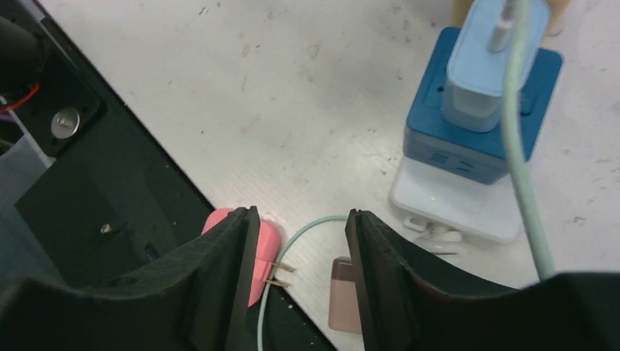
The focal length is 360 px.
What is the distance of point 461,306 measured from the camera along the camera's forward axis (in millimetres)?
46

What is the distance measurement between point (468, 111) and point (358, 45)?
0.514 feet

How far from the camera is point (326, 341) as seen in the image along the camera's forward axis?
0.25m

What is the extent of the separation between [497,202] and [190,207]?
0.22m

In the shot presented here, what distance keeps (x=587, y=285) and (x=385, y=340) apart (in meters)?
0.07

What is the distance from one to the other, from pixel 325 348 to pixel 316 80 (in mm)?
200

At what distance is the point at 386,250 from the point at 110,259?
0.896 ft

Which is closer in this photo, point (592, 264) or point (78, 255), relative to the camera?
point (592, 264)

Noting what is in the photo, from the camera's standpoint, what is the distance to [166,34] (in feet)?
1.06

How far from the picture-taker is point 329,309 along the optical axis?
230 mm

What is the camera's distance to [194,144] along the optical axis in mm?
296

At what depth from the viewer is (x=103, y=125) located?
1.042 feet

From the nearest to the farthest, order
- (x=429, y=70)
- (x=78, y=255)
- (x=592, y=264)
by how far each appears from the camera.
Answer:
(x=429, y=70), (x=592, y=264), (x=78, y=255)

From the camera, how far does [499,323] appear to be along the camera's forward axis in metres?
0.04

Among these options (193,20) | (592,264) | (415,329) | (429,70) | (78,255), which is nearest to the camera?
(415,329)

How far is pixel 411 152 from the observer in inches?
8.46

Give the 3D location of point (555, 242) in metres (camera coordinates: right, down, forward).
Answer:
(0.161, 0.044, 0.231)

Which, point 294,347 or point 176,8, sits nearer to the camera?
point 294,347

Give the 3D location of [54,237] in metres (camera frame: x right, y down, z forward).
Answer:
(-0.221, 0.054, 0.306)

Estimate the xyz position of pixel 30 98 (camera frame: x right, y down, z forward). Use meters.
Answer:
(-0.263, -0.072, 0.330)

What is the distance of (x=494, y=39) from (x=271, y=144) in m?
0.19

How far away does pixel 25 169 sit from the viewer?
0.33m

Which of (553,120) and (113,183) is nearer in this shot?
(553,120)
